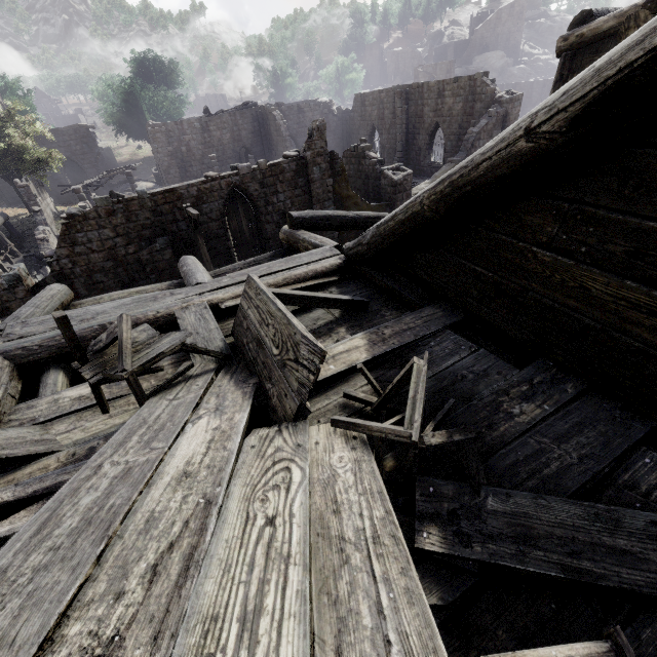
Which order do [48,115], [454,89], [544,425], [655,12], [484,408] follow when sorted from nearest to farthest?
[544,425] < [484,408] < [655,12] < [454,89] < [48,115]

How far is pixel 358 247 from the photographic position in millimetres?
4445

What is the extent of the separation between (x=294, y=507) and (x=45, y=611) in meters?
0.80

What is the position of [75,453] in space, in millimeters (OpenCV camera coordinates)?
(-2033, 1002, 2639)

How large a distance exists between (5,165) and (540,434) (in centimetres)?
3366

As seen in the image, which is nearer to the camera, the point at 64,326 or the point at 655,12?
the point at 64,326

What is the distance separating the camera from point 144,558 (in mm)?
1138

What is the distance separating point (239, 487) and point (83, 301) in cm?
614

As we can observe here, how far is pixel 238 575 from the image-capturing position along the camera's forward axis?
3.55 feet

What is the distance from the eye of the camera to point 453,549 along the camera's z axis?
5.04 feet

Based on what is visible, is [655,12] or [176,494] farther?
[655,12]

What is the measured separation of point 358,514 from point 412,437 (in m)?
0.47

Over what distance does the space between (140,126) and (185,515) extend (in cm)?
5029

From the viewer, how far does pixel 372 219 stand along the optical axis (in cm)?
744

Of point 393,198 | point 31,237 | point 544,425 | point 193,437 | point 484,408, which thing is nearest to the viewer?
point 193,437

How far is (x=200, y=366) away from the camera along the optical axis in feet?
10.3

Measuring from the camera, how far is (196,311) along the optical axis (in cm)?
395

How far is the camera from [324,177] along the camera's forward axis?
1709 centimetres

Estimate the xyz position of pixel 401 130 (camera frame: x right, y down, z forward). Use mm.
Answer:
(6609, -17793, 29578)

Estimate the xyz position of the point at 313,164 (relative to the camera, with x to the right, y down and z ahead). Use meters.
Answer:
(-0.75, -8.22, 16.50)

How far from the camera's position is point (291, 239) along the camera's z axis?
6703 mm

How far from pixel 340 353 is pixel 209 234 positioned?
14695mm

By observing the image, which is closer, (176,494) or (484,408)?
(176,494)
